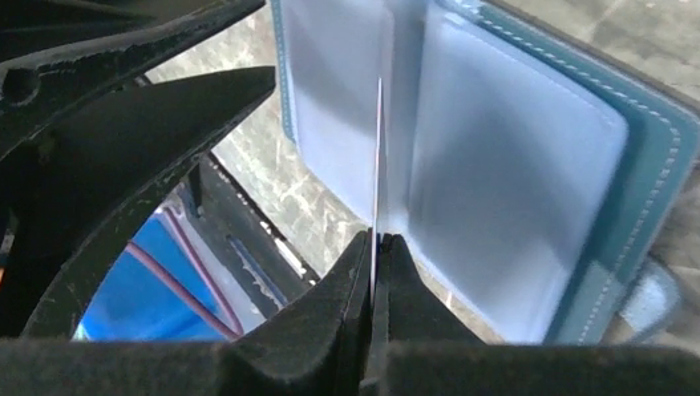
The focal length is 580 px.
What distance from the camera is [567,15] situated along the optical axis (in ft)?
0.39

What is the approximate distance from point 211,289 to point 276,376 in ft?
1.79

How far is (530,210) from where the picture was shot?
144 millimetres

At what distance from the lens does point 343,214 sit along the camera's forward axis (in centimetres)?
26.4

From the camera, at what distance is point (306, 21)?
0.616ft

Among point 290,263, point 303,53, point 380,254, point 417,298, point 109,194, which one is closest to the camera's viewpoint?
point 417,298

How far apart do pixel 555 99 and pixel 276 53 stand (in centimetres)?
13.7

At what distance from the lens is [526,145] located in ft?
0.44

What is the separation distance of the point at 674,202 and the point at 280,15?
0.15m

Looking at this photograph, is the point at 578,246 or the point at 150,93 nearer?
the point at 578,246

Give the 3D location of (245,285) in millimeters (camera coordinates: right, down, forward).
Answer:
(-80, 67, 456)

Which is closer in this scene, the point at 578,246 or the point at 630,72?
the point at 630,72

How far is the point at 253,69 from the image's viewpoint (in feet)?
0.70

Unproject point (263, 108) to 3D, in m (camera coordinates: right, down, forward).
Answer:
(-0.041, -0.044, 0.284)

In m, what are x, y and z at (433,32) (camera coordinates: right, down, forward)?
(0.022, -0.042, 0.145)

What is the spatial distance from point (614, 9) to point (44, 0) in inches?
5.72

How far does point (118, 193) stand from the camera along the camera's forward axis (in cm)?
17.8

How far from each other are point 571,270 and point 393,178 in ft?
0.22

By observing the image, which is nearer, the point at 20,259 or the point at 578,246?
the point at 578,246

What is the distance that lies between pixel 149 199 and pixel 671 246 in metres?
0.15

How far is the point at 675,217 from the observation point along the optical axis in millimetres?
121

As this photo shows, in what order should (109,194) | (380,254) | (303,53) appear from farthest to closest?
(303,53), (109,194), (380,254)

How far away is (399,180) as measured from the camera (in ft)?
0.61
